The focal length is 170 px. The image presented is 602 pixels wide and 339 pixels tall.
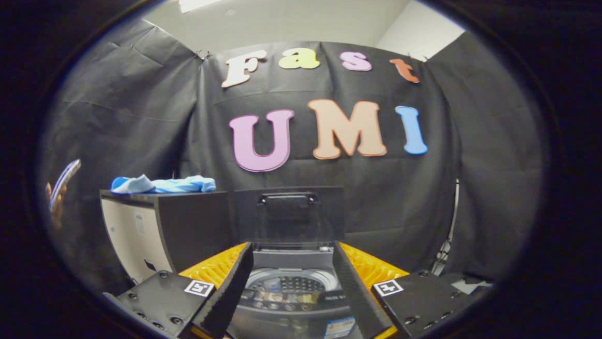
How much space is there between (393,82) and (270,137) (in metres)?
0.740

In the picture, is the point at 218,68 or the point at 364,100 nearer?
the point at 364,100

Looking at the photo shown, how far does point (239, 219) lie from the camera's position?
0.492 meters

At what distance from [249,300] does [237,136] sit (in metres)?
0.700

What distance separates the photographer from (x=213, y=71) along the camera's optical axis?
76.3 centimetres

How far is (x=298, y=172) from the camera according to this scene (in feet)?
2.251

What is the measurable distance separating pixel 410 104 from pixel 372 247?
838mm

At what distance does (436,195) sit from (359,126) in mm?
562

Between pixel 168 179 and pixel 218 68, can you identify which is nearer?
pixel 168 179

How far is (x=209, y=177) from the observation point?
0.715m

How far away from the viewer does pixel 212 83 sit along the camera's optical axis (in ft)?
2.470

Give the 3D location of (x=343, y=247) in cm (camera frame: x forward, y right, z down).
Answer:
(13.2, 3.8, 7.9)

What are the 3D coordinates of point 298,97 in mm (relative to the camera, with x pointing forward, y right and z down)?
(700, -8, -368)

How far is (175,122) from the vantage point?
0.611 m

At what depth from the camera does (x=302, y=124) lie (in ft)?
2.244

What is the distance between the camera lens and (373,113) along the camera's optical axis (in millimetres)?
678

